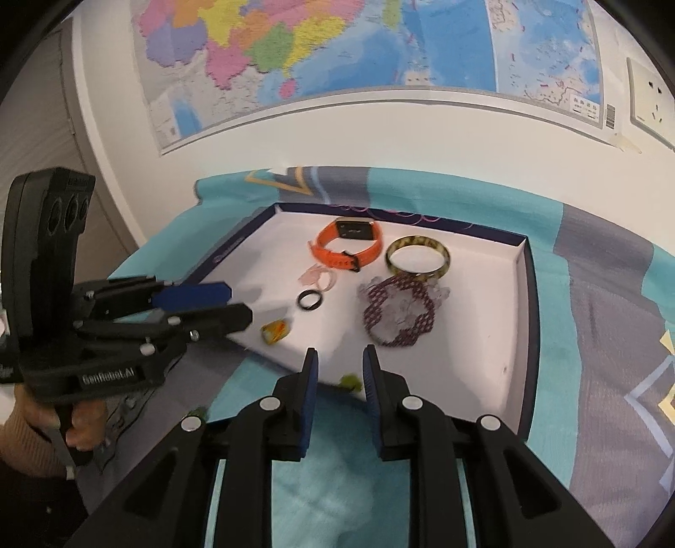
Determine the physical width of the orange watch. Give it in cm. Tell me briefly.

The span of the orange watch from edge to edge is 6.8 cm.

